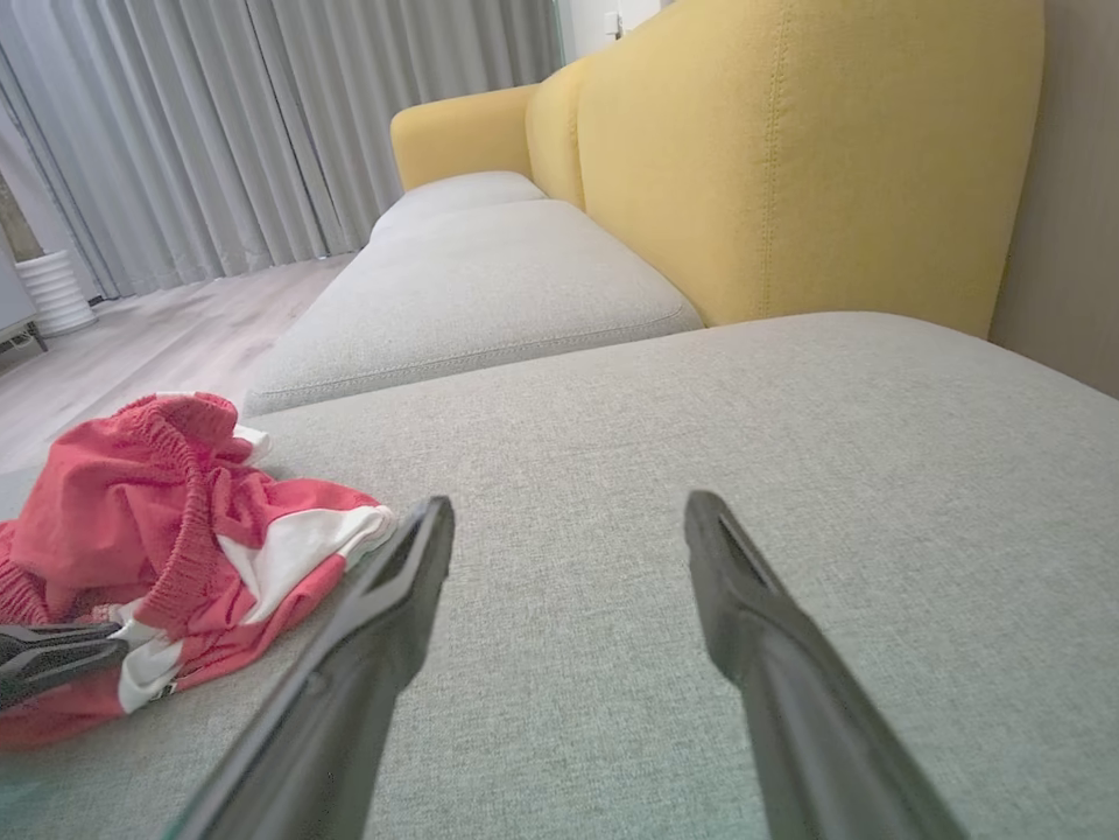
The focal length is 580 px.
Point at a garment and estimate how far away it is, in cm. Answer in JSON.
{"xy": [163, 524], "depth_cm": 22.1}
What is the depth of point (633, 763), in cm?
18.0
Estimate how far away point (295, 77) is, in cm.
300.7
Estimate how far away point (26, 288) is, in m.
2.426
